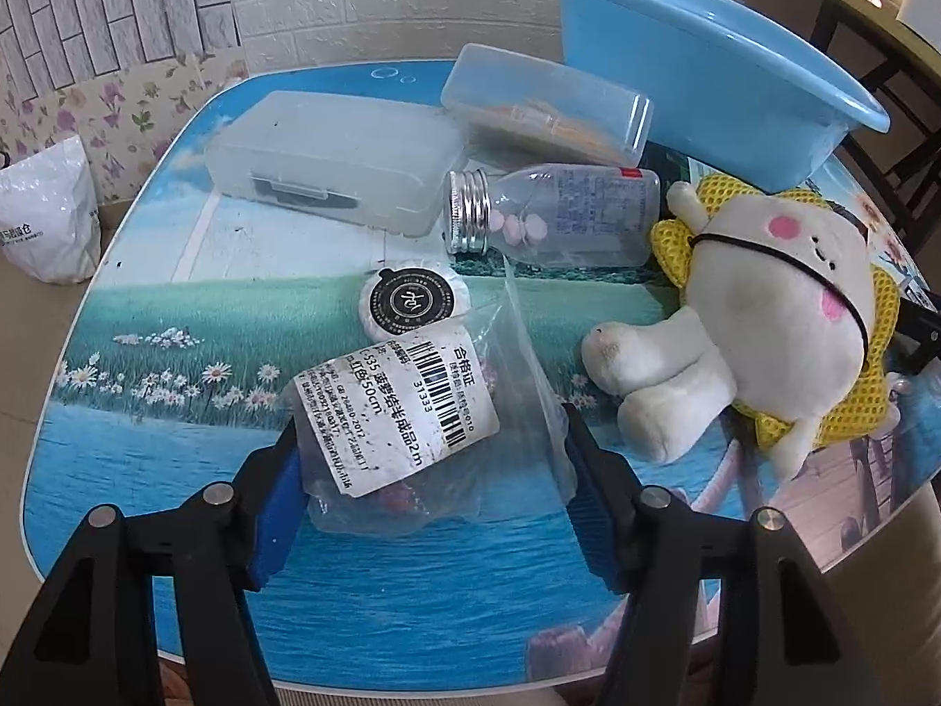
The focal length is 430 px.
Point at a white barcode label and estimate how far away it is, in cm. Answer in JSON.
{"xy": [405, 420], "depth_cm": 9.8}
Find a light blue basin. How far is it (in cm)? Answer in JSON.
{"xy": [711, 65], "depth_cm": 13.8}
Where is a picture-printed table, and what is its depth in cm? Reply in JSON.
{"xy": [419, 593], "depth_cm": 9.5}
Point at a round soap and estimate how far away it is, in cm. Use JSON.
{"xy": [412, 305], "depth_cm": 14.4}
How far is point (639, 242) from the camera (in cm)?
15.0
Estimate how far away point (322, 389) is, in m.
0.098
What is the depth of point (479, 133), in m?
0.181
